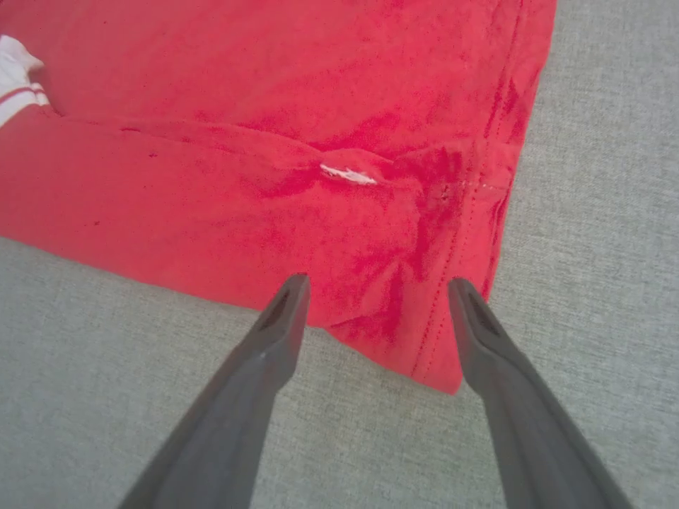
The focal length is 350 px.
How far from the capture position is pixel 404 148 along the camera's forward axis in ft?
0.527

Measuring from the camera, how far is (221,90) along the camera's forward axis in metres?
0.203

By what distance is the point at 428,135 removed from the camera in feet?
0.525

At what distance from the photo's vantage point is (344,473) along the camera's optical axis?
14.5 cm

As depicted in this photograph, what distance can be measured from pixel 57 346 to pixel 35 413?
0.039 m

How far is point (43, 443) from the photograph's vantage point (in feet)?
0.636

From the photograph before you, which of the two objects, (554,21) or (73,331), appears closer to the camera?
(554,21)

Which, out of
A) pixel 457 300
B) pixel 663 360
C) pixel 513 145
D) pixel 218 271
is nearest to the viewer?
pixel 457 300

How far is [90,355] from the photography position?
191 millimetres

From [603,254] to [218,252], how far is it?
16.9cm

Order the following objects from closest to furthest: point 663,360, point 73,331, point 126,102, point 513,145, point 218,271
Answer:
point 663,360, point 513,145, point 218,271, point 73,331, point 126,102

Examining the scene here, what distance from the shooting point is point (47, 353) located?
200 millimetres

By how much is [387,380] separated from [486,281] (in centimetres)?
5.9

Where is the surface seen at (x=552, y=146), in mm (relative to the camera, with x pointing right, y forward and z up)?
(96, 150, 49)

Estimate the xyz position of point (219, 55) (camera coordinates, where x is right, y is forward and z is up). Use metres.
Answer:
(-0.071, 0.212, 0.119)

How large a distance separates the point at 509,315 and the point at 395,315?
0.152 ft

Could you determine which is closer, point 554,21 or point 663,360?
point 663,360

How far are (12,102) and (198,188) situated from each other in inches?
6.12

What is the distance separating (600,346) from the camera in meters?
0.126

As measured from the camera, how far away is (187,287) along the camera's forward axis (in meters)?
0.177

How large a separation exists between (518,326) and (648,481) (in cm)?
7.0

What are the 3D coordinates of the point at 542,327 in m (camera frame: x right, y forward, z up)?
(0.081, 0.133, -0.029)

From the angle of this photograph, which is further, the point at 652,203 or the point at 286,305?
the point at 652,203
